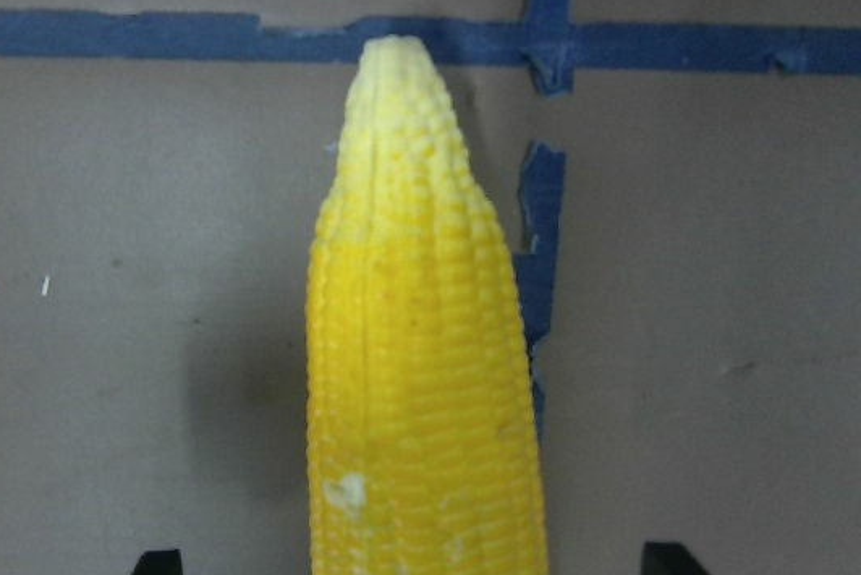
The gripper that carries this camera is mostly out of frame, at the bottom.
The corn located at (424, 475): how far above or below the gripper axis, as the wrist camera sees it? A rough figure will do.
According to the wrist camera, the corn located at (424, 475) sits relative to the claw's center line at 31 mm up.
